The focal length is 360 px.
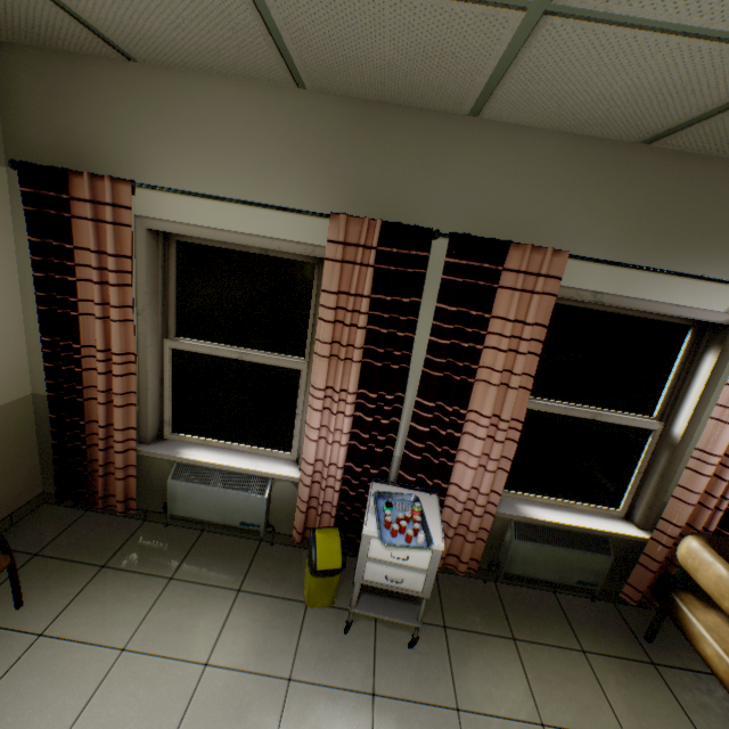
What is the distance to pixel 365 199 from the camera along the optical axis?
231 cm

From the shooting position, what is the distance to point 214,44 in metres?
1.79

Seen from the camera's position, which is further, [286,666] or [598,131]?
[286,666]

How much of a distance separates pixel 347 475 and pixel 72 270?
7.60ft

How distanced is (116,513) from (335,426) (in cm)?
213

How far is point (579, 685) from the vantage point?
238 cm

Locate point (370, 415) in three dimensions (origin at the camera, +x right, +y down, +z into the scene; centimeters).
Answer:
(4, 35, 252)

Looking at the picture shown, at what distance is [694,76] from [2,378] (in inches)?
166

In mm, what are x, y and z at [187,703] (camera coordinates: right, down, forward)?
(-955, 1827, 1965)

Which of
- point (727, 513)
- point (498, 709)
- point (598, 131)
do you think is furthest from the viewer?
point (727, 513)

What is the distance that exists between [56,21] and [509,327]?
2895 mm

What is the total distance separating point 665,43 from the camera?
4.15ft

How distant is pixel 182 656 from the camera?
2172mm

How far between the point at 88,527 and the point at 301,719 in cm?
220

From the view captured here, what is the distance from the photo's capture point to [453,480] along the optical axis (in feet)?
8.80

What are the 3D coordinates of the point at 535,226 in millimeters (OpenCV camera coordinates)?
(1081, -873, 2299)

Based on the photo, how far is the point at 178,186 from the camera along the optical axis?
236 centimetres

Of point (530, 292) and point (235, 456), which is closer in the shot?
point (530, 292)

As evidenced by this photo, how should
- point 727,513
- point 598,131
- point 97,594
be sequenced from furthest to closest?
point 727,513 > point 97,594 > point 598,131

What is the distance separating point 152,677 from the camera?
2051 mm

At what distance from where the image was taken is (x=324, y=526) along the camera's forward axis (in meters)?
2.65

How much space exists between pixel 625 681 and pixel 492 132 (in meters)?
3.66

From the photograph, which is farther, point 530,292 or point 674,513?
point 674,513
